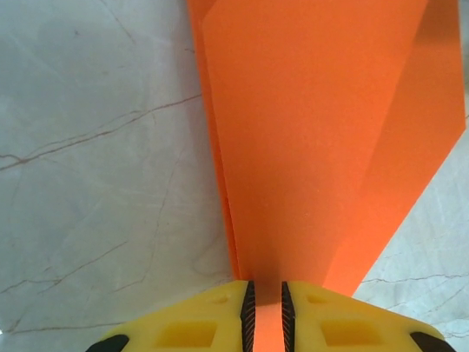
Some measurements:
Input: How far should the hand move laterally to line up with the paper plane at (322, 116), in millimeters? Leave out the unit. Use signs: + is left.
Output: -16
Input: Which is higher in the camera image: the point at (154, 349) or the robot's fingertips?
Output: the robot's fingertips
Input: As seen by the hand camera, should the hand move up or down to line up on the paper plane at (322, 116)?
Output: up
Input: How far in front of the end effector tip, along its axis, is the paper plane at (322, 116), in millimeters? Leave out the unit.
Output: 29
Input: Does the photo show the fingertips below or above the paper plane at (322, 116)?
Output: below
